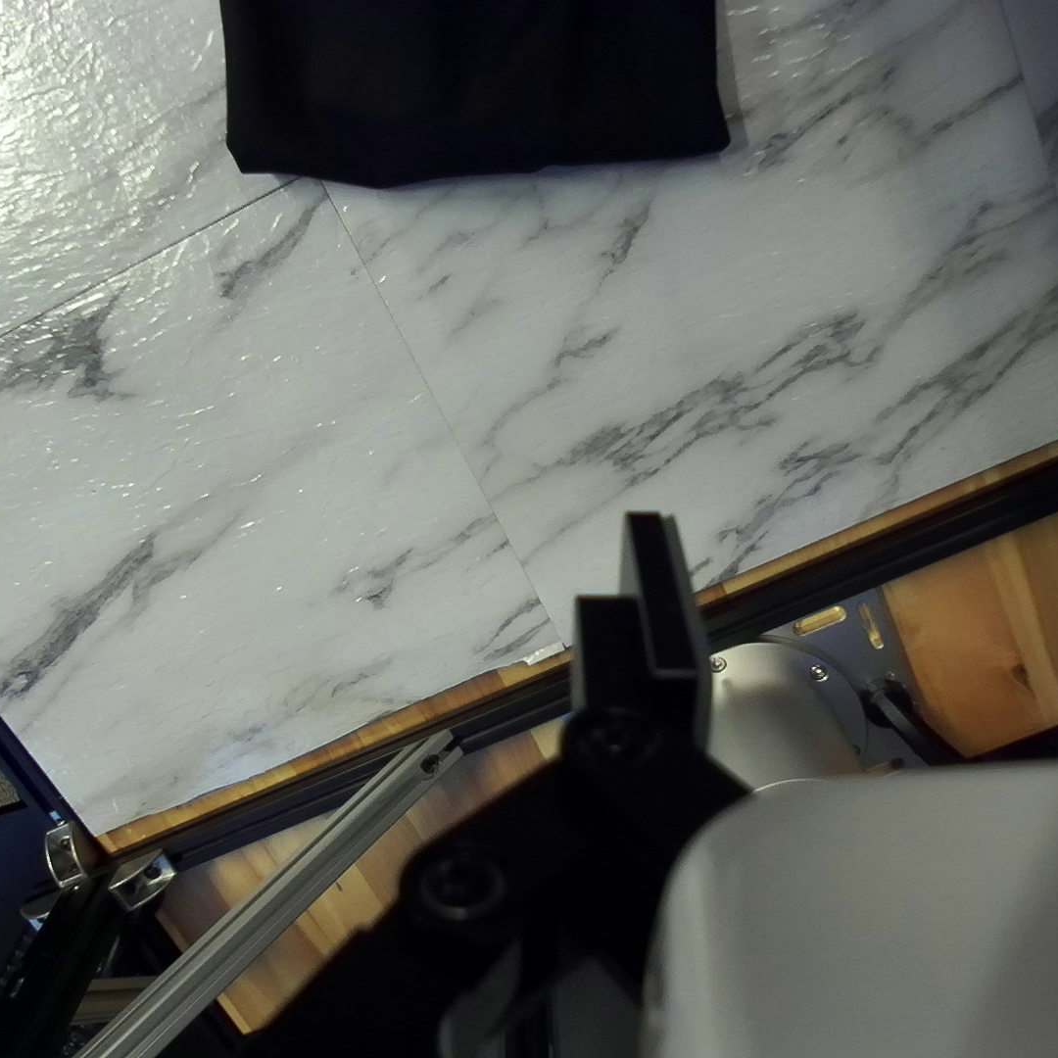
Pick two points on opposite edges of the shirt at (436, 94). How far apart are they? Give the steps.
Real size: about 21.3 cm
Endpoints: (227, 94), (718, 94)
Size in the image = 718 - 227 = 491 px
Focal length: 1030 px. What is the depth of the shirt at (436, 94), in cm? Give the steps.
Distance = focal length * real size / size in the image = 1030 * 21.3 / 491 = 44.7 cm
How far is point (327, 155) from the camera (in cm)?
46.6
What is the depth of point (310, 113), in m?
0.459
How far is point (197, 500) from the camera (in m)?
0.538
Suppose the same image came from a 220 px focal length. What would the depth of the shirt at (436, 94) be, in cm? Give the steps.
Distance = focal length * real size / size in the image = 220 * 21.3 / 491 = 9.5 cm
